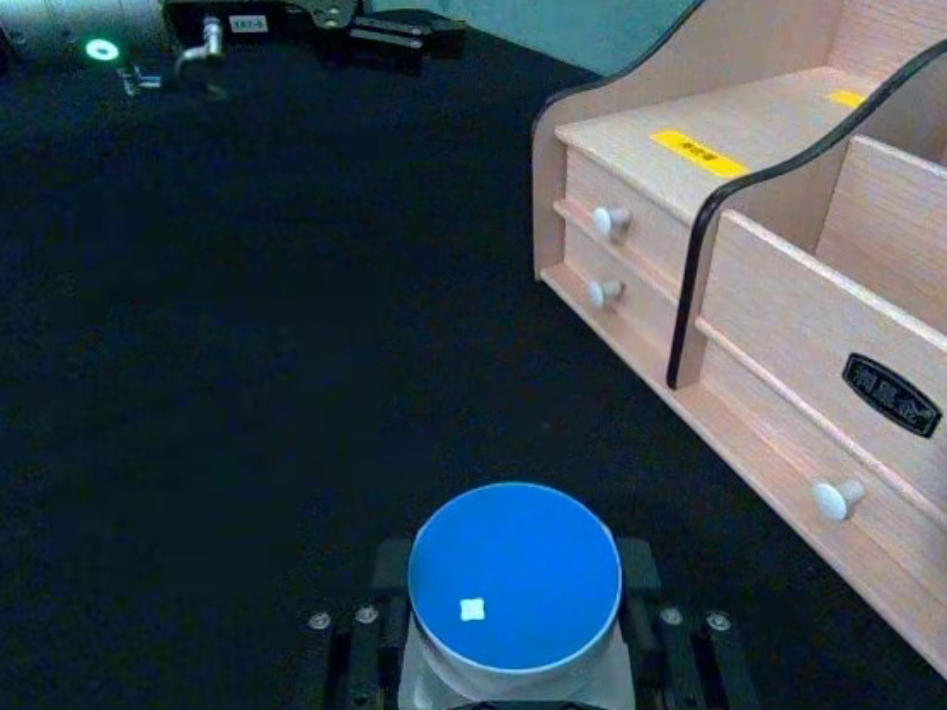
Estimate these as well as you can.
distance from camera to the blue lid at x=515, y=581?
14.8 centimetres
Would you mind estimating how wide the blue lid at x=515, y=581 is?
4.7 centimetres
